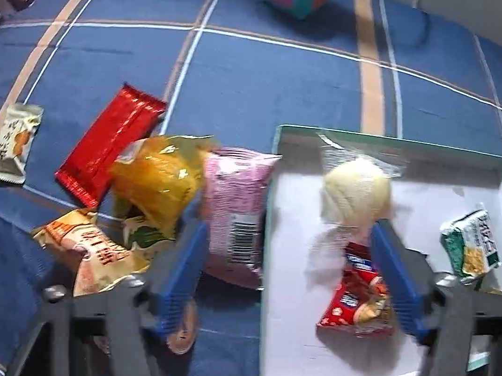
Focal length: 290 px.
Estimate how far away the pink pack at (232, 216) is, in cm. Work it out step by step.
True size: about 4.1 cm
Endpoints: (203, 212), (262, 220)
Apparent size = sqrt((262 - 203)^2 + (220 - 212)^2) = 60 px
Distance from the camera = focal length * true size / apparent size = 290 * 4.1 / 60 = 19.8 cm
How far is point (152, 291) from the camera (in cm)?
7.0
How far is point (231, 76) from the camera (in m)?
0.285
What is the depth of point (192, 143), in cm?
17.3
